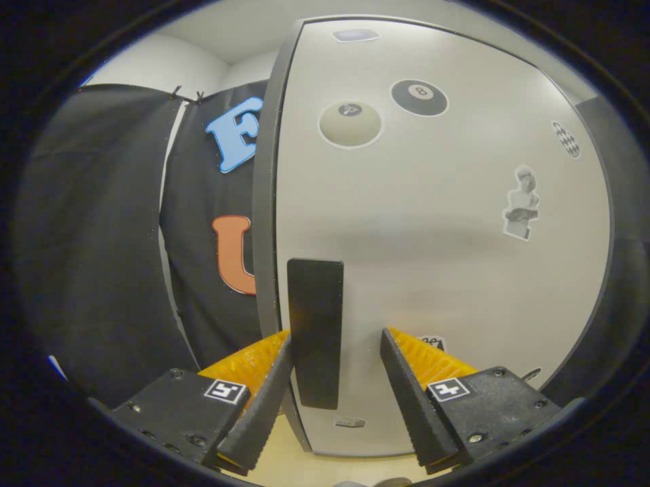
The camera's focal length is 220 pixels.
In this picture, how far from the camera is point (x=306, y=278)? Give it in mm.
In camera coordinates, point (x=306, y=278) has a depth of 118 mm.
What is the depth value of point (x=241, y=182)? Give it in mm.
The estimated depth of point (x=241, y=182) from the camera is 764 mm.
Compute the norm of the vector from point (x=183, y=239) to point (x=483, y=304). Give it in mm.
Point (x=183, y=239) and point (x=483, y=304) are 971 mm apart.
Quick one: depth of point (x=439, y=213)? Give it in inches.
The distance between the lens and point (x=439, y=213) is 5.2 in.
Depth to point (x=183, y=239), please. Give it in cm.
Measured from the camera, point (x=183, y=239) is 79.2 cm away.
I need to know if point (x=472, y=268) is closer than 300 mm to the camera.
yes
